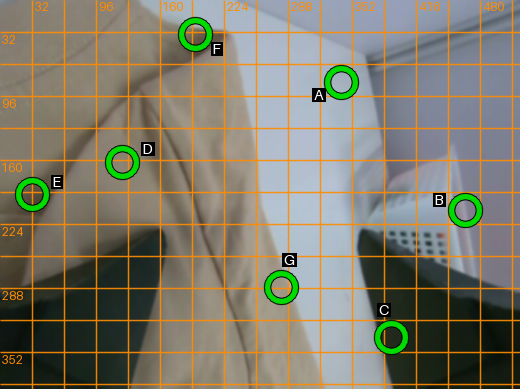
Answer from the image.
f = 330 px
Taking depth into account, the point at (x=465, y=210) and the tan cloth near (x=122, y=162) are 0.593 m apart.
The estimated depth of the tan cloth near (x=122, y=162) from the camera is 0.146 m.
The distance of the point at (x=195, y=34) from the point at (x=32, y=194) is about 0.127 m.
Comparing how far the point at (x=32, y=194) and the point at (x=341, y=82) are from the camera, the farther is the point at (x=341, y=82).
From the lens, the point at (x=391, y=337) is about 0.109 m away.
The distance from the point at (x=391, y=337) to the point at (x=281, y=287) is 0.125 m.
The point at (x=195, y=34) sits 0.189 m from the camera.
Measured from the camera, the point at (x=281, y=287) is 0.229 m away.
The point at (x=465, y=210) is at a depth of 0.561 m.
